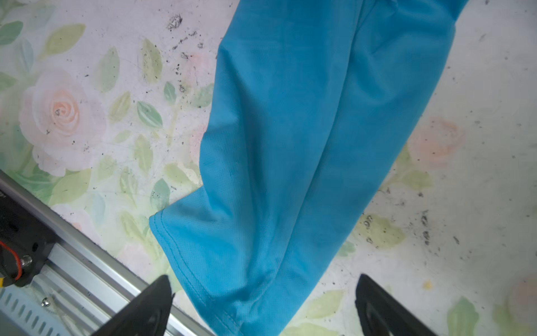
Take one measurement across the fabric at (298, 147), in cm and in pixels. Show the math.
Physical size: about 17.6 cm
Opposite edges: (212, 107), (379, 185)
Size in pixels = sqrt((379 - 212)^2 + (185 - 107)^2) = 184 px
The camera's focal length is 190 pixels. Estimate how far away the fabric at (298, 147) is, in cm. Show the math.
Depth = focal length * physical size / size in pixels = 190 * 17.6 / 184 = 18.2 cm
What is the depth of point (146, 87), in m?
0.204
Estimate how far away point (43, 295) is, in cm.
22.5
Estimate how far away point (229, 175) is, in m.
0.171
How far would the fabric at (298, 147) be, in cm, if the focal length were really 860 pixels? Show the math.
Depth = focal length * physical size / size in pixels = 860 * 17.6 / 184 = 82.3 cm
